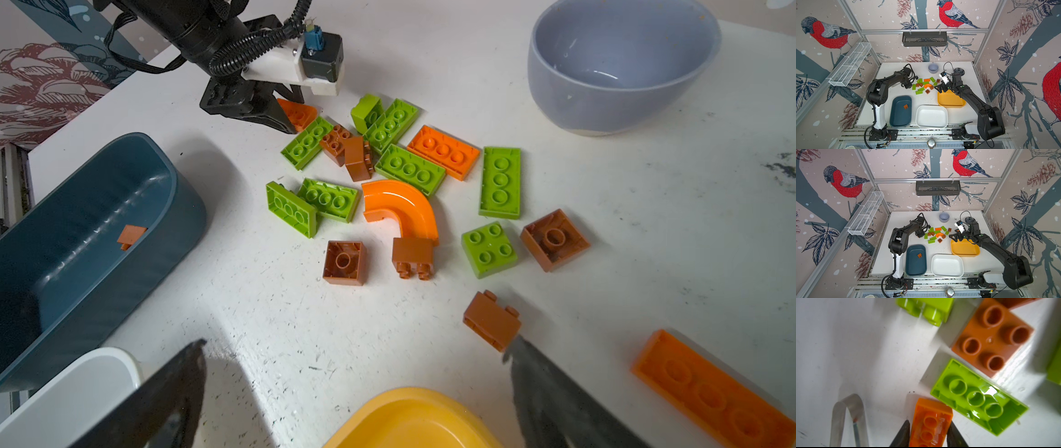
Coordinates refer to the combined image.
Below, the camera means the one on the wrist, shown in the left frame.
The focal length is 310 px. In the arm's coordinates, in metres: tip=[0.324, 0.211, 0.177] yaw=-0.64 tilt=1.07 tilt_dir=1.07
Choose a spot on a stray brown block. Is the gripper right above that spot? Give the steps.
Stray brown block: pixel (490, 319)
Going straight down, the gripper lands at: (412, 381)
Error right in the picture ≈ 0.059 m
Error up in the picture ≈ 0.031 m
Picture right, in the arm's axes = (cos(yaw), sin(yaw)) = (cos(-0.64), sin(-0.64)) = (0.802, -0.597)
Picture up, in the arm's axes = (-sin(yaw), cos(yaw)) = (0.597, 0.802)
Move = error right × picture right + error up × picture up = 0.059 × (0.802, -0.597) + 0.031 × (0.597, 0.802) = (0.066, -0.010) m
Target = tip + move = (0.324, 0.211) + (0.066, -0.010) = (0.390, 0.201) m
Distance to move = √(0.066² + (-0.010)²) = 0.067 m
Lined up (within 0.02 m)? 0.067 ≥ 0.02, so no
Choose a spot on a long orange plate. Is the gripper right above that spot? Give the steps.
Long orange plate: pixel (717, 395)
Going straight down, the gripper lands at: (412, 381)
Error right in the picture ≈ 0.175 m
Error up in the picture ≈ -0.011 m
Picture right, in the arm's axes = (cos(yaw), sin(yaw)) = (cos(-0.64), sin(-0.64)) = (0.802, -0.597)
Picture up, in the arm's axes = (-sin(yaw), cos(yaw)) = (0.597, 0.802)
Move = error right × picture right + error up × picture up = 0.175 × (0.802, -0.597) + (-0.011) × (0.597, 0.802) = (0.134, -0.113) m
Target = tip + move = (0.324, 0.211) + (0.134, -0.113) = (0.458, 0.098) m
Distance to move = √(0.134² + (-0.113)²) = 0.175 m
Lined up (within 0.02 m)? 0.175 ≥ 0.02, so no
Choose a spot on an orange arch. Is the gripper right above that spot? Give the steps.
Orange arch: pixel (400, 211)
Going straight down, the gripper lands at: (412, 381)
Error right in the picture ≈ 0.004 m
Error up in the picture ≈ 0.125 m
Picture right, in the arm's axes = (cos(yaw), sin(yaw)) = (cos(-0.64), sin(-0.64)) = (0.802, -0.597)
Picture up, in the arm's axes = (-sin(yaw), cos(yaw)) = (0.597, 0.802)
Move = error right × picture right + error up × picture up = 0.004 × (0.802, -0.597) + 0.125 × (0.597, 0.802) = (0.078, 0.098) m
Target = tip + move = (0.324, 0.211) + (0.078, 0.098) = (0.402, 0.309) m
Distance to move = √(0.078² + 0.098²) = 0.125 m
Lined up (within 0.02 m)? 0.125 ≥ 0.02, so no
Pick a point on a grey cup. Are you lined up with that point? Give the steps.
Grey cup: pixel (623, 54)
Going straight down, the gripper lands at: (412, 381)
Error right in the picture ≈ 0.221 m
Error up in the picture ≈ 0.232 m
Picture right, in the arm's axes = (cos(yaw), sin(yaw)) = (cos(-0.64), sin(-0.64)) = (0.802, -0.597)
Picture up, in the arm's axes = (-sin(yaw), cos(yaw)) = (0.597, 0.802)
Move = error right × picture right + error up × picture up = 0.221 × (0.802, -0.597) + 0.232 × (0.597, 0.802) = (0.316, 0.054) m
Target = tip + move = (0.324, 0.211) + (0.316, 0.054) = (0.640, 0.265) m
Distance to move = √(0.316² + 0.054²) = 0.321 m
Lined up (within 0.02 m)? 0.321 ≥ 0.02, so no
